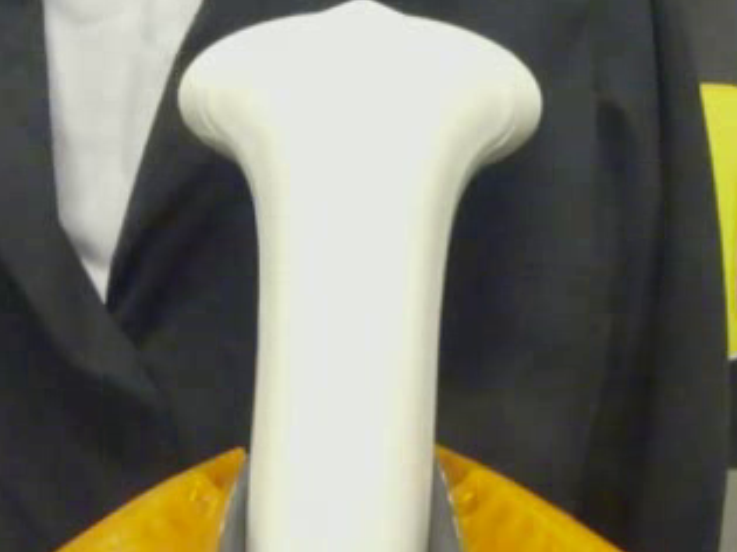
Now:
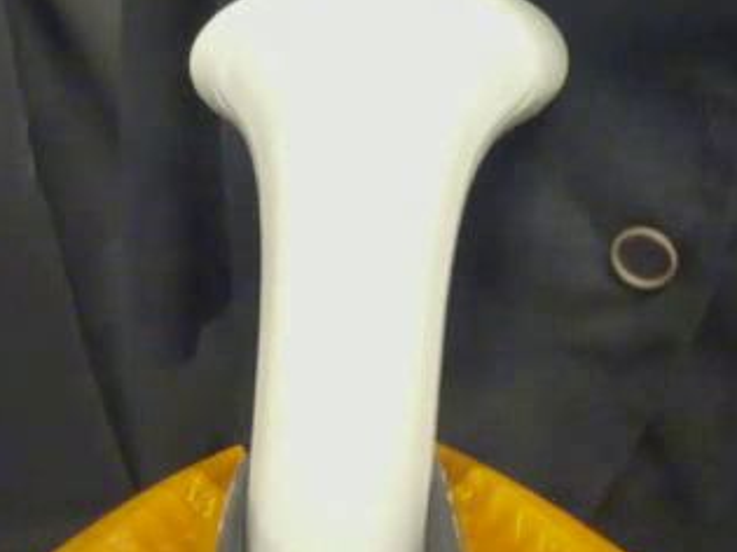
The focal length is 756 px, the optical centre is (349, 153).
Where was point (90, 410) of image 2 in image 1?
out of view
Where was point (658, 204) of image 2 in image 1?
hidden
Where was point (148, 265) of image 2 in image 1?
out of view
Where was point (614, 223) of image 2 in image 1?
out of view
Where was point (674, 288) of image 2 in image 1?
out of view
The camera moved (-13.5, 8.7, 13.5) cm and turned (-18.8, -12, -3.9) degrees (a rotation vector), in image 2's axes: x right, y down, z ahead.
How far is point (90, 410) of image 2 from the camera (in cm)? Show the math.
Match in image 1: out of view, so can't triangulate
Estimated depth ~ 97.0 cm
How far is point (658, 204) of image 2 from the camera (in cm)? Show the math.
Match in image 1: hidden, so can't triangulate
Estimated depth ~ 20.6 cm
